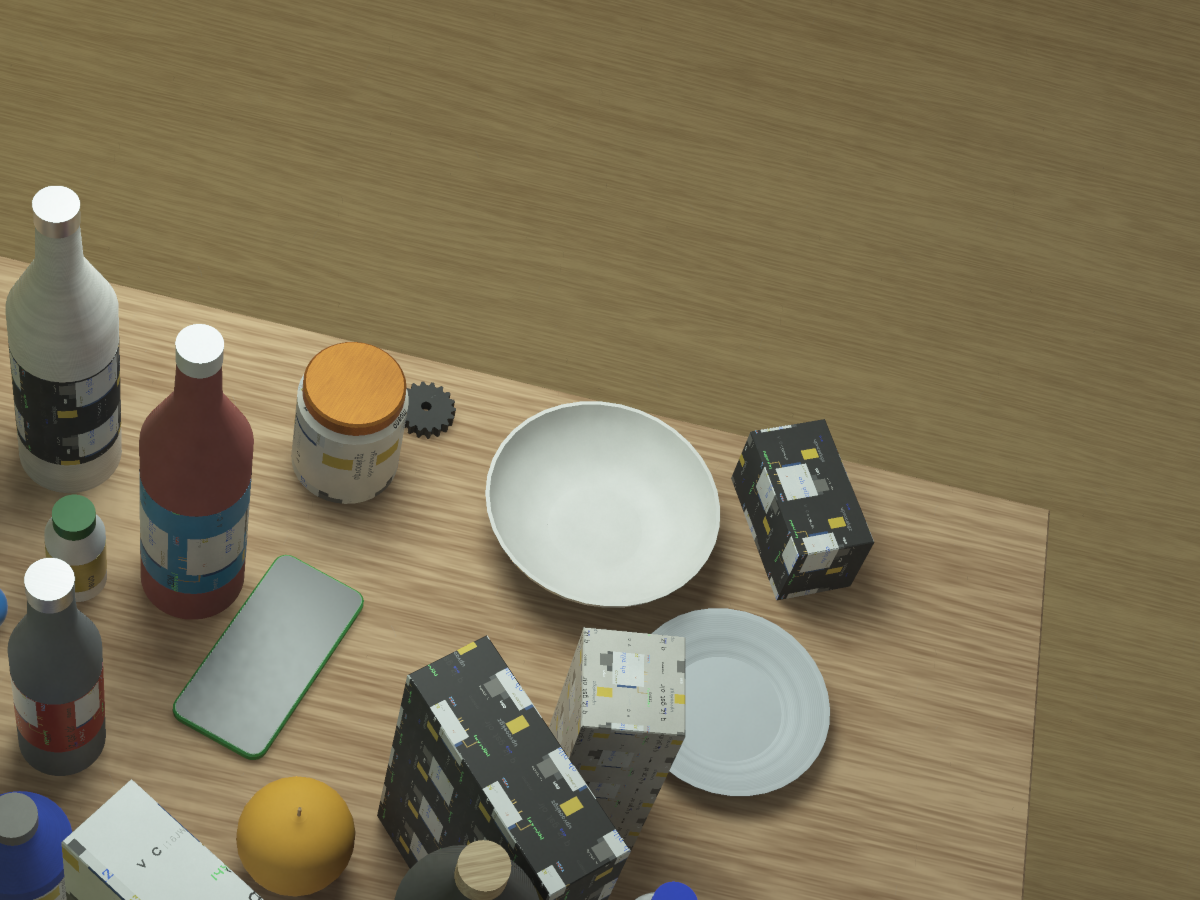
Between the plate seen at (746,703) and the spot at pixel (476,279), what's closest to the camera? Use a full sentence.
Comparing the plate seen at (746,703) with the spot at pixel (476,279), the nearer to the camera is the plate seen at (746,703).

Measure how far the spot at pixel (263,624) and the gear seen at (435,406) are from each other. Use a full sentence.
A string stretched from the spot at pixel (263,624) to the gear seen at (435,406) would measure 23 cm.

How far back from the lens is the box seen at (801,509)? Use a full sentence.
The camera is separated from the box seen at (801,509) by 168 cm.

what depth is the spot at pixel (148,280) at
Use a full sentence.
The spot at pixel (148,280) lies at roughly 262 cm from the camera.

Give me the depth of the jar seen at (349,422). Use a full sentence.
The depth at the jar seen at (349,422) is 160 cm.

